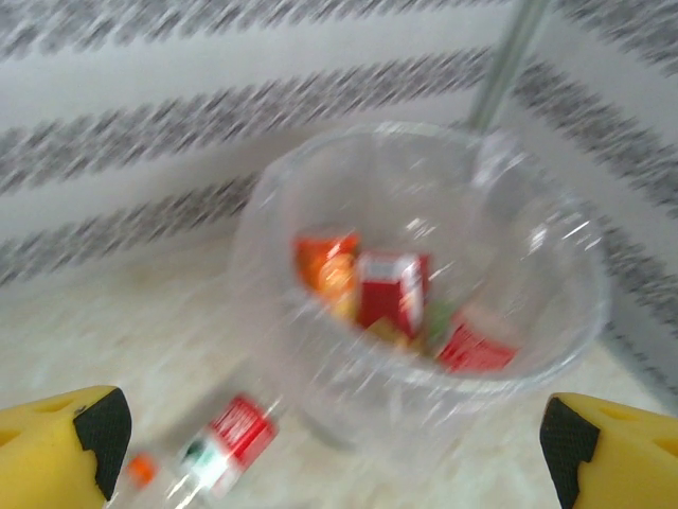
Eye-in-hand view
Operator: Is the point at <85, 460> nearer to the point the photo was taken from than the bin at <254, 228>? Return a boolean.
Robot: true
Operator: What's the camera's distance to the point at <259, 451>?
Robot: about 42.3 centimetres
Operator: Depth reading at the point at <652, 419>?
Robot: about 7.7 centimetres
